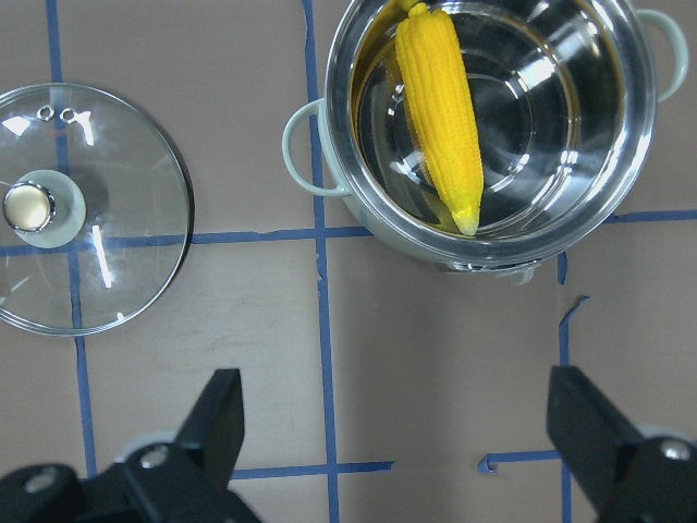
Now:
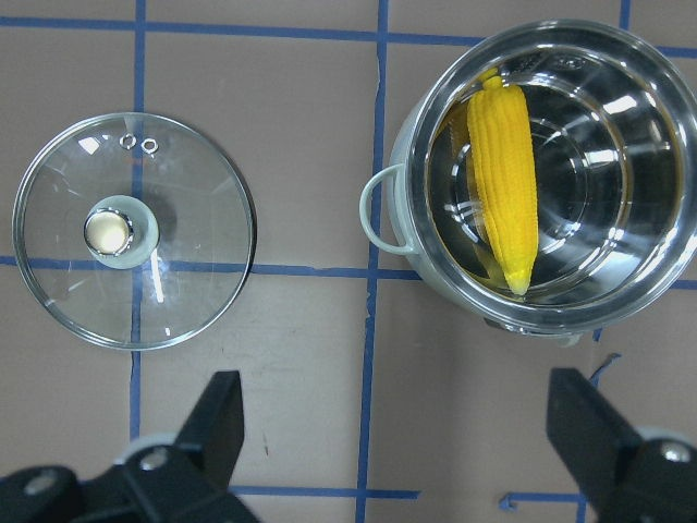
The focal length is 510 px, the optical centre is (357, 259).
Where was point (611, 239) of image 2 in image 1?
[564, 164]
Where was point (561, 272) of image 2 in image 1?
[513, 210]
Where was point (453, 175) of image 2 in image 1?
[390, 115]
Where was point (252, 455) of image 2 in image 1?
hidden
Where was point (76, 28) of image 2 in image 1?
out of view
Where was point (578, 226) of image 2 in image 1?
[527, 157]
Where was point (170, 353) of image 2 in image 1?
[115, 336]
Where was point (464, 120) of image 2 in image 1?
[394, 55]
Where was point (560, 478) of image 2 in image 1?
[539, 435]
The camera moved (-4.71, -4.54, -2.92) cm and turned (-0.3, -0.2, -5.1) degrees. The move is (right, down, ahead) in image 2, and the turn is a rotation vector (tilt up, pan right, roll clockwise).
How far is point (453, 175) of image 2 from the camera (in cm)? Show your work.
Same point in image 1: (390, 115)
Lens distortion: small
Corrected for the turn = (390, 115) rotated by (0.3, 0.2, 5.1) degrees = (405, 116)
Parallax in y = 116 − 175 = -59 px
Pixels from centre = 116 − 259 = -143 px
Depth = (focal length × move down − pixels from centre × move ahead) ÷ parallax = (510 × (-4.54) − (-143) × (-2.92)) ÷ (-59) = (-2315.4 − 417.56) ÷ (-59) = -2732.96 ÷ (-59) = 46.3 cm
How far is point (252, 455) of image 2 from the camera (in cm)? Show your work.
Same point in image 1: hidden, so can't triangulate
Depth ≈ 53.1 cm
